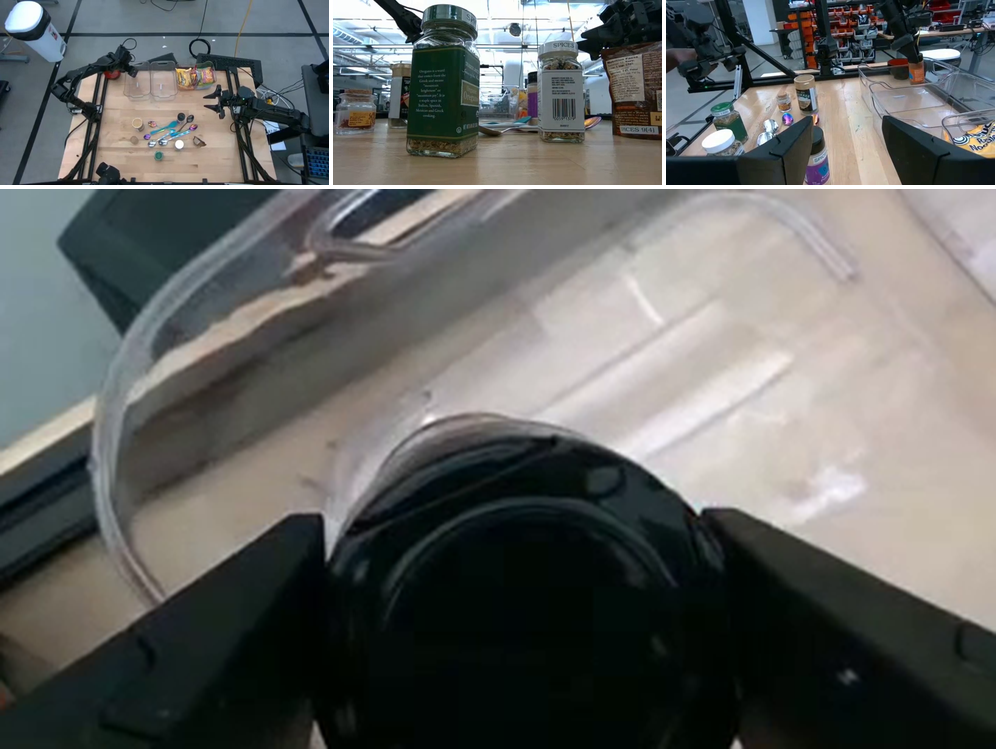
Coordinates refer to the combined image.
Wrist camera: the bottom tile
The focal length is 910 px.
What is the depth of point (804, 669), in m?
0.08
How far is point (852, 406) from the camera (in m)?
0.21
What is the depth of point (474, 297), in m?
0.22
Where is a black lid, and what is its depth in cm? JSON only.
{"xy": [527, 640], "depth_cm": 8.8}
